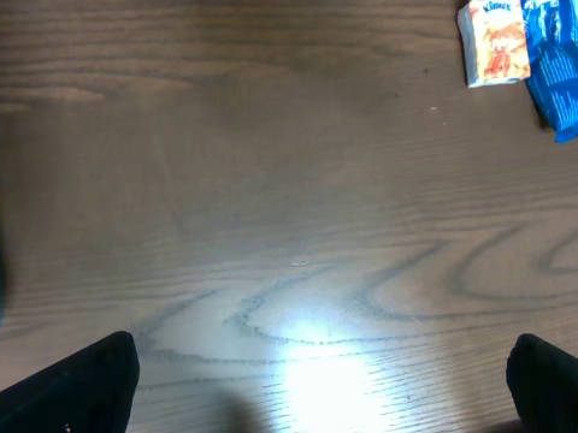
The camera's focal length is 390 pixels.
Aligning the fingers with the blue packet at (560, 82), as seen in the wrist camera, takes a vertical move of 0.026 metres up.
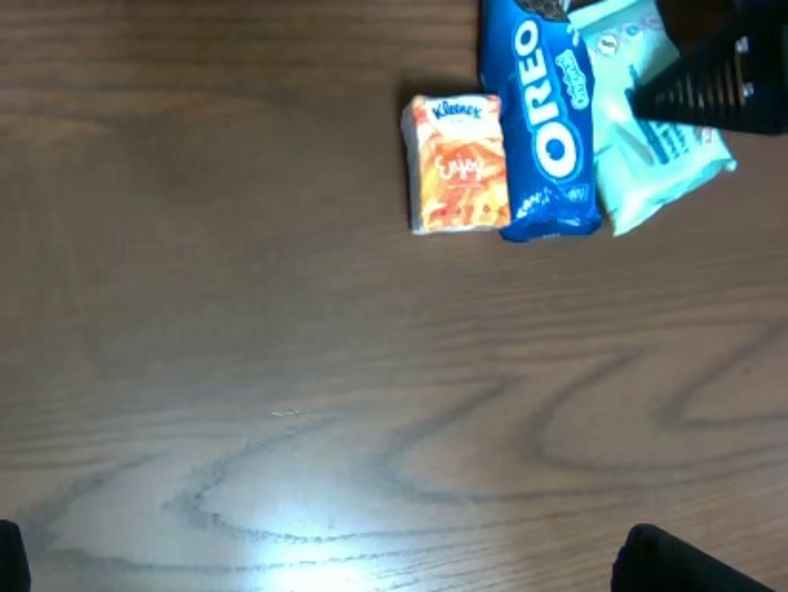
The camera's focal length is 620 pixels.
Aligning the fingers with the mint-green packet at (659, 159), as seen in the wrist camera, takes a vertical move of 0.010 metres up.
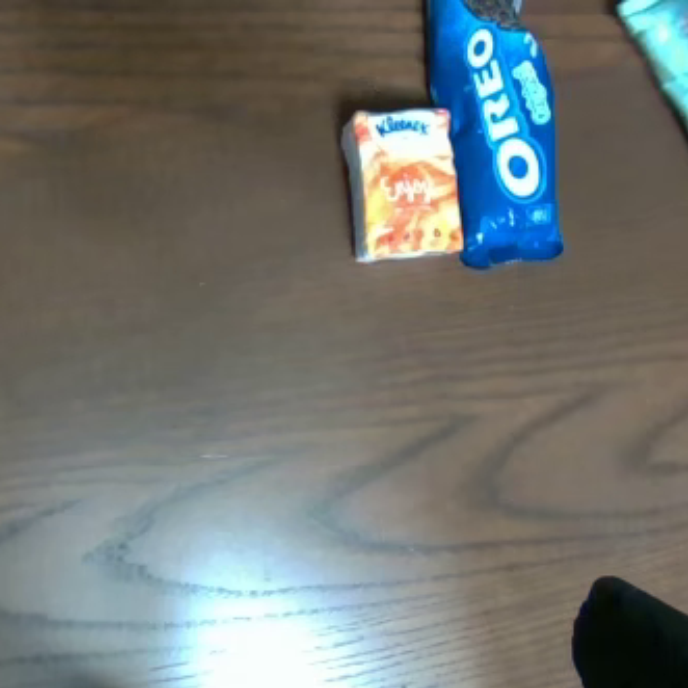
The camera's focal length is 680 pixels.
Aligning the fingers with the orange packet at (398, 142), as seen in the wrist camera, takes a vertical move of 0.029 metres up.
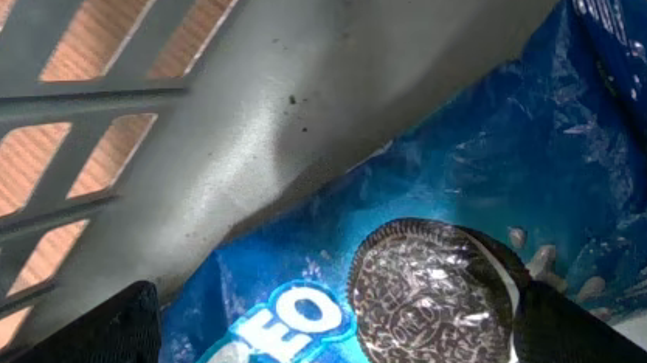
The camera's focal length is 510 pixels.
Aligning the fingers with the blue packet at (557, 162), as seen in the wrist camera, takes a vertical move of 0.029 metres up.
